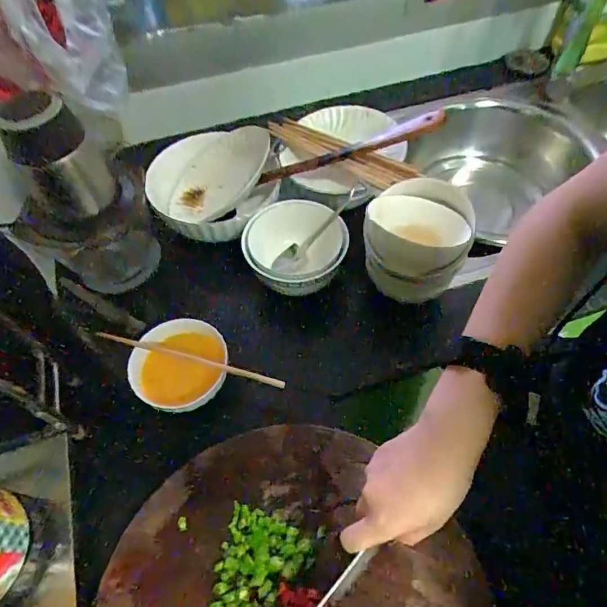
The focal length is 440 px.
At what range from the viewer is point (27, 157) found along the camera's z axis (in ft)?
1.668

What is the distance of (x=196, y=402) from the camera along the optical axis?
0.501 m

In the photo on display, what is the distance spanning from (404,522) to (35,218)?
0.528 metres

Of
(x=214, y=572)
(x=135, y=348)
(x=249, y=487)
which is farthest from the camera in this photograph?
(x=135, y=348)

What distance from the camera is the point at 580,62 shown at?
31.99 inches

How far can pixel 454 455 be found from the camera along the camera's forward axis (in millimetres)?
325

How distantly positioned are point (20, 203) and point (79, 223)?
0.066 meters

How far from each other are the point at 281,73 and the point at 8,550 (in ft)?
2.502

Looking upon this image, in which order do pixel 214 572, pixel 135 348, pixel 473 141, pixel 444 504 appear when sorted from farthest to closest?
pixel 473 141
pixel 135 348
pixel 214 572
pixel 444 504

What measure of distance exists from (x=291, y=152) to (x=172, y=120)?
1.585 ft

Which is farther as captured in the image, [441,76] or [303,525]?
[441,76]

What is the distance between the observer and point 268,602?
0.399 meters

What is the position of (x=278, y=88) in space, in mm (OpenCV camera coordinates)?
(-48, -414, 855)

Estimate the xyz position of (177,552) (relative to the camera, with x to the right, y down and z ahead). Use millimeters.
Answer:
(-120, 238, 426)

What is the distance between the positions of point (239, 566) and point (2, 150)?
50.1 cm

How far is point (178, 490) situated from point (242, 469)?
6.7 cm

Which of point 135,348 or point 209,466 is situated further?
point 135,348

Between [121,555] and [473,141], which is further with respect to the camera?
[473,141]

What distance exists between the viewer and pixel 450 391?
333 mm

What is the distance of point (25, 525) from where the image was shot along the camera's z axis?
1.340 ft

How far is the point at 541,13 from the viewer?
0.814 metres

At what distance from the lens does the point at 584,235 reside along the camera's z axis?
34.9 centimetres

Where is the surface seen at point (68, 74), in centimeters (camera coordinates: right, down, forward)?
(-25.3, -24.6, 47.8)
